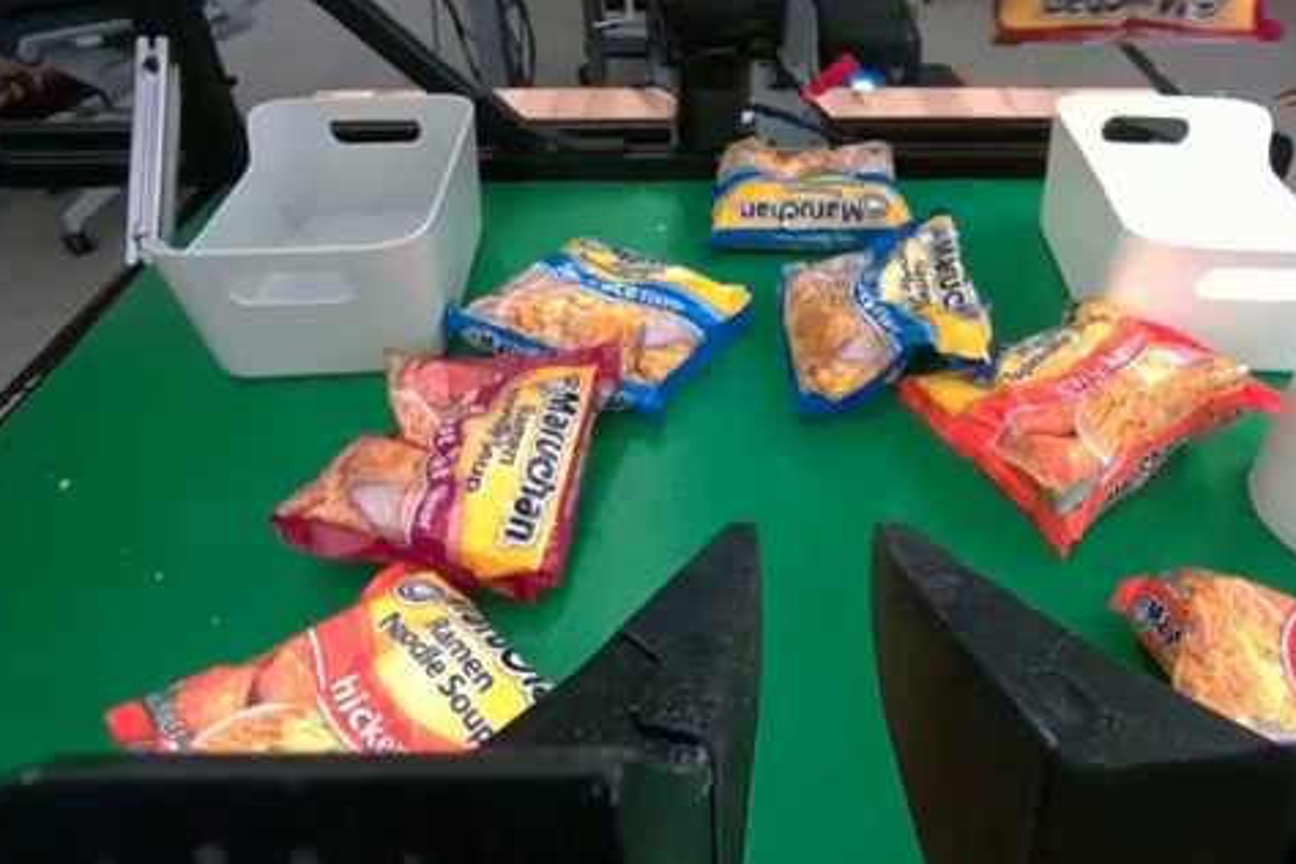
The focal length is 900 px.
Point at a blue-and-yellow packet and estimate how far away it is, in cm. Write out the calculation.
Position in the image: (884, 302)
Opposite edges: (788, 342), (971, 286)
Apparent size = sqrt((971 - 788)^2 + (342 - 286)^2) = 191 px
Actual size ≈ 10.0 cm
Depth = focal length * actual size / apparent size = 900 * 10.0 / 191 = 47.1 cm
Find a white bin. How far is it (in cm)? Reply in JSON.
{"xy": [321, 272], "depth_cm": 42.9}
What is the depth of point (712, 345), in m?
0.48
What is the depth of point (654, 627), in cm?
7.7
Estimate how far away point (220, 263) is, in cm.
42.2
